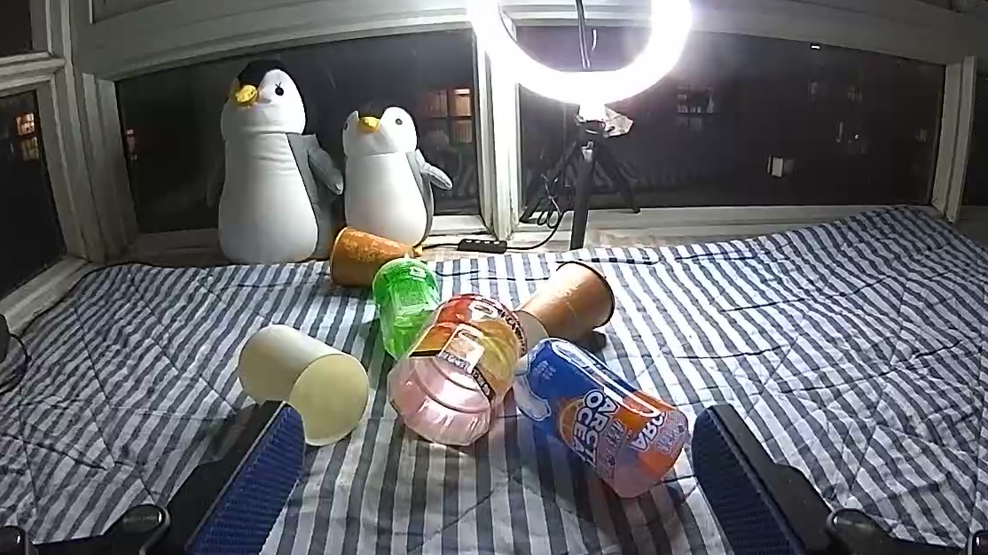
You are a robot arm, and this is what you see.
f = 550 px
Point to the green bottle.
column 405, row 304
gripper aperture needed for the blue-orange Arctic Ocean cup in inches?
2.3 in
